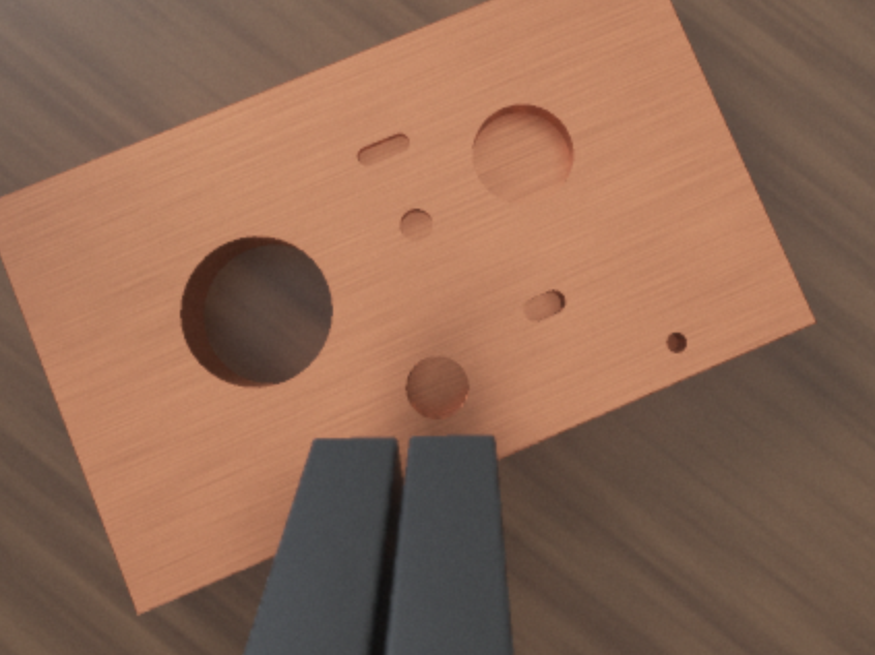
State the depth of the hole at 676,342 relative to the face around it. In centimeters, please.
0.8 centimeters

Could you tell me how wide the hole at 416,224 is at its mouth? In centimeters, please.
0.8 centimeters

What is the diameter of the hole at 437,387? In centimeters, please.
1.6 centimeters

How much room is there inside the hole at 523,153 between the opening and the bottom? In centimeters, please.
0.7 centimeters

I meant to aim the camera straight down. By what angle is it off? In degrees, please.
2°

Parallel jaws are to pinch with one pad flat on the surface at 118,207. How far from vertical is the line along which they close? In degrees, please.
0°

